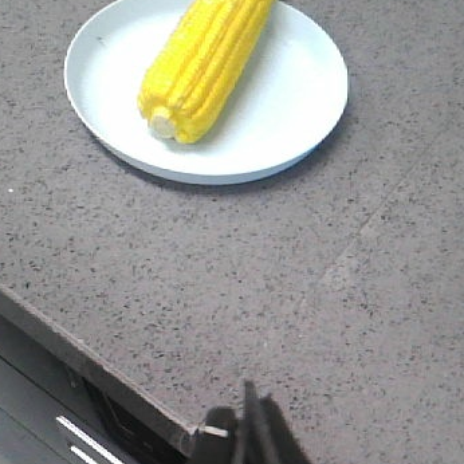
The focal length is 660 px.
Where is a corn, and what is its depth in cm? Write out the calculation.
Pixel: (189, 82)
Opposite edges: (175, 29), (243, 66)
Apparent span = √((243 − 175)² + (66 − 29)²) = 77 px
Real span ≈ 4.7 cm
Depth = focal length × real span / apparent span = 660 × 4.7 / 77 = 40.3 cm
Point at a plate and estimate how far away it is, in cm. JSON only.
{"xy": [284, 106], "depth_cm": 44.2}
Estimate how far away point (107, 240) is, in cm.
37.3
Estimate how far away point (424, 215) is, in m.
0.403
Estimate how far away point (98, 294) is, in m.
0.353
